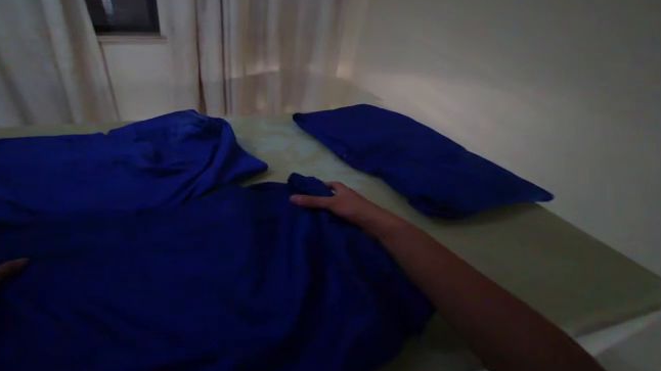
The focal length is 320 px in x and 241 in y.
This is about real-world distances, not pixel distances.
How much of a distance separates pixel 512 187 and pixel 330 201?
41.1cm

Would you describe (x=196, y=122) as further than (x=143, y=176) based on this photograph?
Yes

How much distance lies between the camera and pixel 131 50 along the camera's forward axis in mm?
1188

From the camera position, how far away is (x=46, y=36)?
36.32 inches

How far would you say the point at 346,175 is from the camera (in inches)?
27.68

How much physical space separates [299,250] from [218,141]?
347mm

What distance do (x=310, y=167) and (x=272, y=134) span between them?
0.19 m

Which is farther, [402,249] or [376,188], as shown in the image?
[376,188]

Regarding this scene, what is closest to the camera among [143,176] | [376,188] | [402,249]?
[402,249]

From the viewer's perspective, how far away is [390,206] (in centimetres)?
64.9

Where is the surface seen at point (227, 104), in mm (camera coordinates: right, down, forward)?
(-515, -523, 1481)

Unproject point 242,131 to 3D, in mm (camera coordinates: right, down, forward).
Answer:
(-232, -182, 811)

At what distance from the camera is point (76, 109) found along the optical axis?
1.24 m

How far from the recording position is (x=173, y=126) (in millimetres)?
694

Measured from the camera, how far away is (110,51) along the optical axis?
117.9 cm

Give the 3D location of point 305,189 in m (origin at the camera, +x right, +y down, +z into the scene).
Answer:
(-0.042, 0.007, 0.542)

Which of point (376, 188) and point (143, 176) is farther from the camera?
point (376, 188)

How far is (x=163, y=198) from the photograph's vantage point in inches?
20.45

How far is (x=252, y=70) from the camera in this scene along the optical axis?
1.49m

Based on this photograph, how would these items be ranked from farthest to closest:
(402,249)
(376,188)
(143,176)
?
(376,188) → (143,176) → (402,249)

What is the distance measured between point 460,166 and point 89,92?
1.51m

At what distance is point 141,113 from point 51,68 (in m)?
0.47

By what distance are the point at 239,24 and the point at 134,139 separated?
981 mm
